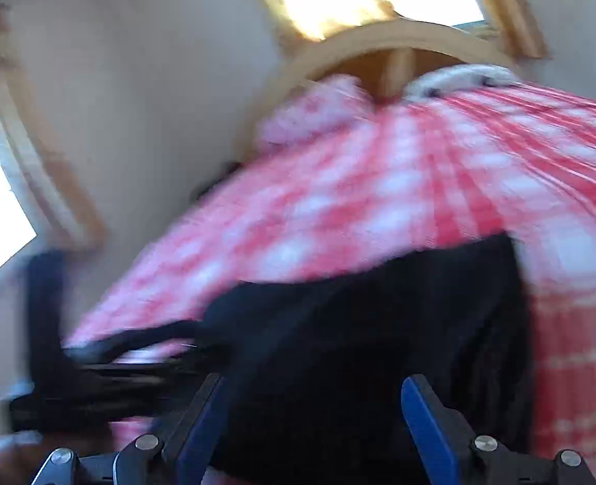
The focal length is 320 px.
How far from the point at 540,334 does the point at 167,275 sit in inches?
26.23

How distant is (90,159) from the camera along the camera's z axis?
159.0 cm

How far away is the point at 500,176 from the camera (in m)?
0.357

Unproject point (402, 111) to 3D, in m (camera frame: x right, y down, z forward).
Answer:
(0.435, -0.579, 1.245)

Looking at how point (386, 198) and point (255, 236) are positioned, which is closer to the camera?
point (386, 198)

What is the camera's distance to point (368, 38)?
154.1 centimetres

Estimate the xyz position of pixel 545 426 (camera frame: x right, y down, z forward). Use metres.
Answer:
(0.131, 0.090, 0.107)

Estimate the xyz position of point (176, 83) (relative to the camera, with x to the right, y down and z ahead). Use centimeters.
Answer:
(-89.5, -120.5, 203.4)

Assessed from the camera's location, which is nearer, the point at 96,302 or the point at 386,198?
the point at 386,198

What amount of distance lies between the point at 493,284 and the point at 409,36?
6.046ft

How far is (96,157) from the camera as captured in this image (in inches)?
64.13

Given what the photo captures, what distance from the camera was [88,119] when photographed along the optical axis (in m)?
1.611

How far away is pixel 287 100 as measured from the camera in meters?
1.880

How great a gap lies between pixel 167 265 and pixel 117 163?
1466mm

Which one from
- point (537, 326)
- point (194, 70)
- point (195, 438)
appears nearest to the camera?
point (195, 438)

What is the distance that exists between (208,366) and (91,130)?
2069 millimetres

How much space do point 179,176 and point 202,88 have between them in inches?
26.98

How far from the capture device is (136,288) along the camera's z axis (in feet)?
2.248

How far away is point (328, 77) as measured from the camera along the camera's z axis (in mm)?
1732

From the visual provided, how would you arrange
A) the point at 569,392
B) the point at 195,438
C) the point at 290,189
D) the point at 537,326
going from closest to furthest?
the point at 195,438
the point at 569,392
the point at 537,326
the point at 290,189

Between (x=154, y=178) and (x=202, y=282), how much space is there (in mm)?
1787

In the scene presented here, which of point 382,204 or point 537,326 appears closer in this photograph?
point 537,326

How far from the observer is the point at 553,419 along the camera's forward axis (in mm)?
107
